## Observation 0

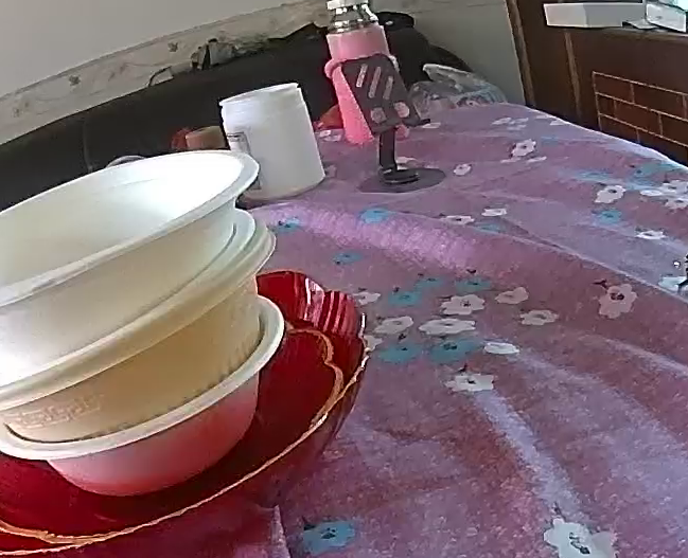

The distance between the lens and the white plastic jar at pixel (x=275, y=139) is 63.0 cm.
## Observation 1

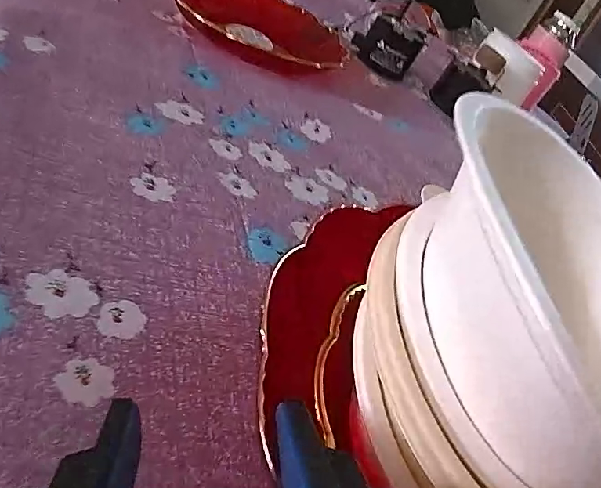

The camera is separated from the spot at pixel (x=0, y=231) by 15.9 cm.
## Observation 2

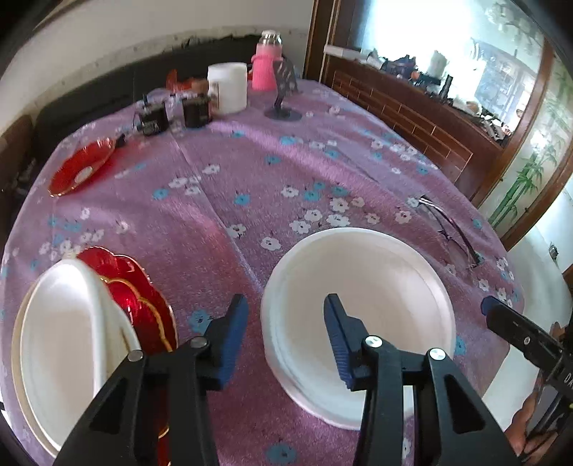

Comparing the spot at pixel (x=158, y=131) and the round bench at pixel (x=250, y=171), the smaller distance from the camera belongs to the round bench at pixel (x=250, y=171).
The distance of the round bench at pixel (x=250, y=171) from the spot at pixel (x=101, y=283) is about 23.8 cm.
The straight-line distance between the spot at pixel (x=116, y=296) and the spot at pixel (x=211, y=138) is 29.8 cm.
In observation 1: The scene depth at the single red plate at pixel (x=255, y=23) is 42.3 cm.
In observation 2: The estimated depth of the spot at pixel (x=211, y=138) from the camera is 33.5 cm.
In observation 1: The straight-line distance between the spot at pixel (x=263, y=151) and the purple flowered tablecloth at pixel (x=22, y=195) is 14.8 cm.
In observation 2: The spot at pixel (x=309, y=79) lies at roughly 136.6 cm from the camera.
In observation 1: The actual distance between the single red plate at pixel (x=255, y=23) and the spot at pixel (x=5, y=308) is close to 36.9 cm.
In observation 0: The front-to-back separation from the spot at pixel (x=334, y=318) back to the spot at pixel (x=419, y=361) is 4.2 cm.
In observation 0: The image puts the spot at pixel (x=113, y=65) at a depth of 177.9 cm.
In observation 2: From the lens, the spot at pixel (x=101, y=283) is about 9.1 cm away.
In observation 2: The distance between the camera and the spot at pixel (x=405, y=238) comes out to 25.0 cm.
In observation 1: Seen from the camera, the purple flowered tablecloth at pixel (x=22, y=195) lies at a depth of 17.6 cm.
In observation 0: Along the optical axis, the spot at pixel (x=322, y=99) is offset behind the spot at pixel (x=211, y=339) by 148.4 cm.
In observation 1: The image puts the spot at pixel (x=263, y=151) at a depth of 28.6 cm.
